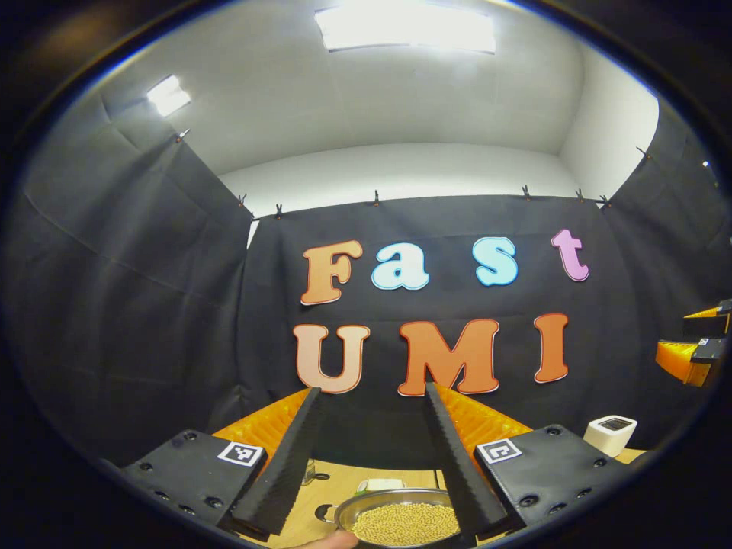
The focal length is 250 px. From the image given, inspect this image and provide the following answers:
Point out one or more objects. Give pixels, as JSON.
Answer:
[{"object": "white box-shaped appliance", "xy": [610, 433]}, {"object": "pot", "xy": [396, 519]}, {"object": "small dark handle", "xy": [326, 513]}]

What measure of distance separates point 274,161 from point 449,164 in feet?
6.826

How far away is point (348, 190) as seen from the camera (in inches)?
79.21

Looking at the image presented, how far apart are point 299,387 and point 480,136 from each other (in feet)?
9.808

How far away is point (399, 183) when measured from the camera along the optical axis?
6.432 feet

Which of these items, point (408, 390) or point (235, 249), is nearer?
point (408, 390)

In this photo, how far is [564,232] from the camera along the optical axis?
817mm

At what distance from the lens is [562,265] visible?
2.479ft

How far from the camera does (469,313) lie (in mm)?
767

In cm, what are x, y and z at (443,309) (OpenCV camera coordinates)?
(26.7, 13.9, 79.5)

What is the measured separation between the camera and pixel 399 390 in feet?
2.316

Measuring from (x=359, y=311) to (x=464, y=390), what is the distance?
0.489 m

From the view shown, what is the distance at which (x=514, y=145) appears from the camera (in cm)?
201.9

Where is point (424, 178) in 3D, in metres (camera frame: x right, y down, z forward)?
(0.520, -0.978, 1.953)

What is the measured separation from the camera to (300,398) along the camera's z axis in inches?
5.27

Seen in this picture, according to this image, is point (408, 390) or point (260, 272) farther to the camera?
point (260, 272)

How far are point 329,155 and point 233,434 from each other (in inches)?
111.14

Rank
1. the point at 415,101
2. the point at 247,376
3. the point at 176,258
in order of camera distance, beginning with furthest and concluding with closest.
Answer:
1. the point at 415,101
2. the point at 247,376
3. the point at 176,258
